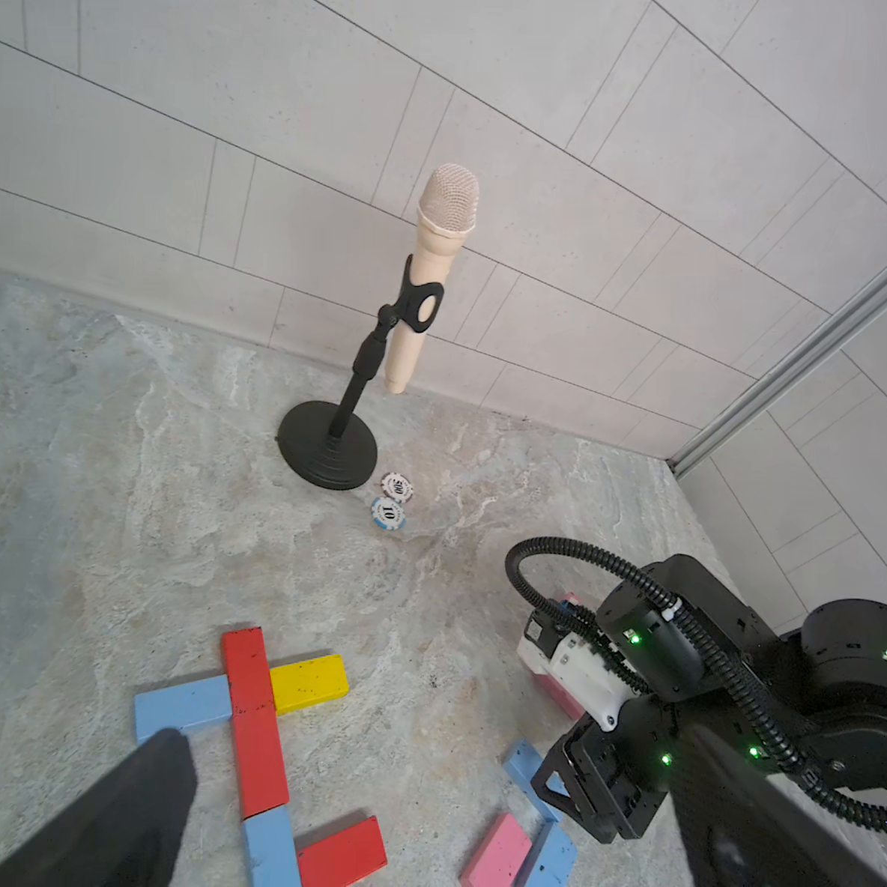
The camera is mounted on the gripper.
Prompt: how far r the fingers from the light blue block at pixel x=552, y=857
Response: Something like 41.7 cm.

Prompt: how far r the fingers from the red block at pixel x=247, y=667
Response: Something like 33.6 cm.

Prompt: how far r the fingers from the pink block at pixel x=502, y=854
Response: Something like 38.5 cm.

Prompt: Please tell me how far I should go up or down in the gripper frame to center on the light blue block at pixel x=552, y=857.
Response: The gripper should go 37.0 cm down.

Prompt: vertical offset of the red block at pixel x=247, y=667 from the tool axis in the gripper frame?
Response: Move the gripper 21.8 cm down.

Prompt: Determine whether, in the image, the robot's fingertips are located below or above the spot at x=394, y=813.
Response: In the image, the robot's fingertips are above the spot at x=394, y=813.

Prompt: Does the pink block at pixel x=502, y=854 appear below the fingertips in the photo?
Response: Yes.

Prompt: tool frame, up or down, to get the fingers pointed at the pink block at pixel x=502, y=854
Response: It's down.

